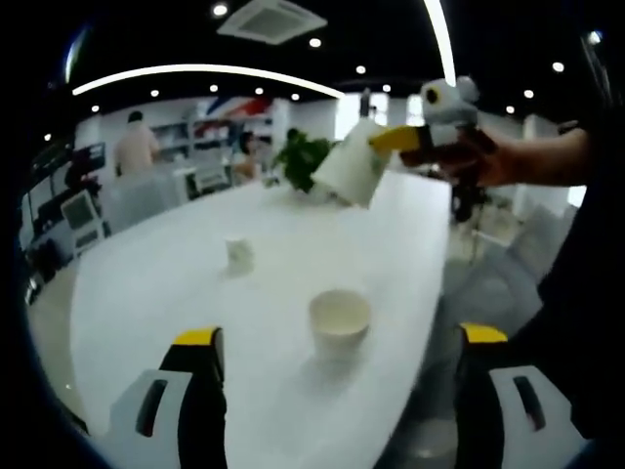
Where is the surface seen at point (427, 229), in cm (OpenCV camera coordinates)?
(33.9, -4.1, 70.7)

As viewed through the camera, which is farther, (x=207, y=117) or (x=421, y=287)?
(x=207, y=117)

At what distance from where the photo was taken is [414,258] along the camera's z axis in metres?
0.527

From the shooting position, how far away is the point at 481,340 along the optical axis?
7.4 cm

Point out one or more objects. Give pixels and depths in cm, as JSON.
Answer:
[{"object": "smaller paper cup", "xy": [238, 254], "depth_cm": 41.1}, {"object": "white tabletop", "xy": [177, 283], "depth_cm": 37.5}, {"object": "upright white paper cup", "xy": [339, 319], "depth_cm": 21.7}]

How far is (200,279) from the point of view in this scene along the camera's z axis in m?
0.401

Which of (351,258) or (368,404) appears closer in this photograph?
(368,404)

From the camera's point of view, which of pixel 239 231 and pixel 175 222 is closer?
pixel 239 231

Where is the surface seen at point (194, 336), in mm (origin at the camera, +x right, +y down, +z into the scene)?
(-70, 48, 79)

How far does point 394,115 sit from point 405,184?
4490 mm

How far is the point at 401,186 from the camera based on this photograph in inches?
54.11

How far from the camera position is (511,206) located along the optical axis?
366.1 centimetres

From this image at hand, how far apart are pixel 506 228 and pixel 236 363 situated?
4.217 metres

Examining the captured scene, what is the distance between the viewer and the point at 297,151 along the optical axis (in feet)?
2.473

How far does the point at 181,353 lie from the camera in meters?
0.065

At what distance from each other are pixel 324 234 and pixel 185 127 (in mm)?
5133

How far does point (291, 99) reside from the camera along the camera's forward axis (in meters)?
5.580

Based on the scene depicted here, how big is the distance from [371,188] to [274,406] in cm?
28.4
